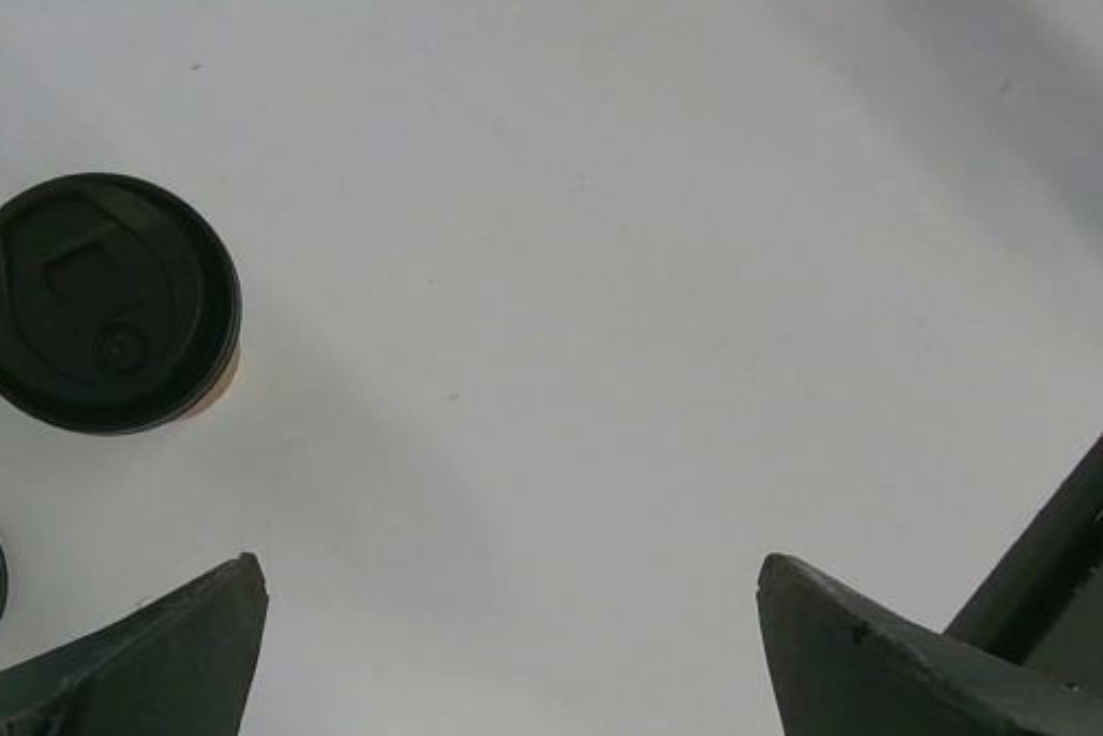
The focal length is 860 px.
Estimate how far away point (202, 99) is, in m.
0.38
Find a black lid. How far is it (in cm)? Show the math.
Position in the image: (101, 287)
Endpoints: (100, 175), (100, 433)
Apparent span = 433 - 175 = 258 px
Physical span ~ 8.4 cm
Depth = focal length * physical span / apparent span = 860 * 8.4 / 258 = 28.0 cm
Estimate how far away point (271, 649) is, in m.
0.37
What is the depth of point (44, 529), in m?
0.36
